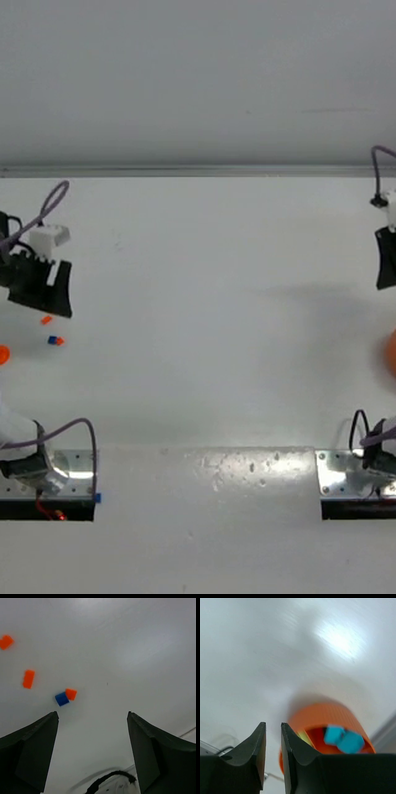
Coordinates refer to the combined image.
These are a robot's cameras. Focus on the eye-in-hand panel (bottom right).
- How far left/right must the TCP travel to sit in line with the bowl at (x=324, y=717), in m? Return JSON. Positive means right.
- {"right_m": 0.075}
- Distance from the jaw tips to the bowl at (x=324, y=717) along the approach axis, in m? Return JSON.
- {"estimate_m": 0.064}
